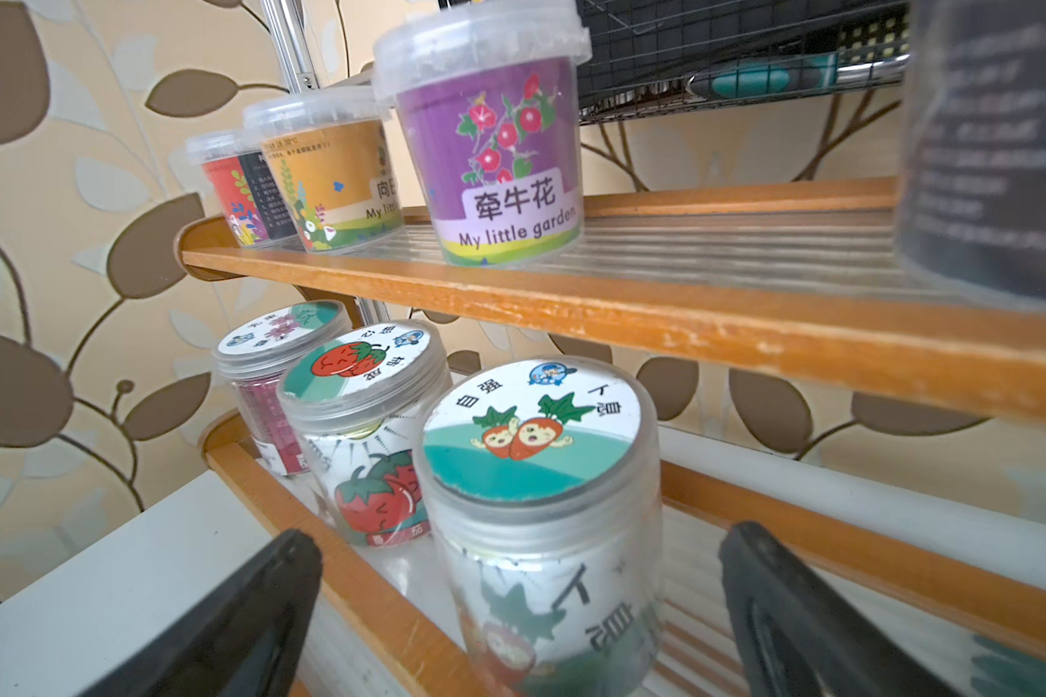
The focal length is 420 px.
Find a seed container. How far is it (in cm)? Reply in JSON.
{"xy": [541, 506], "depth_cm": 11.3}
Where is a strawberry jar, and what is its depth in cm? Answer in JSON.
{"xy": [370, 428], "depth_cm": 19.0}
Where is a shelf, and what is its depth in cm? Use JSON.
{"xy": [681, 332], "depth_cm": 7.6}
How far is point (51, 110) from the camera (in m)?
0.470
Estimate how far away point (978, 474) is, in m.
0.333
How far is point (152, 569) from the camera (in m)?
0.450
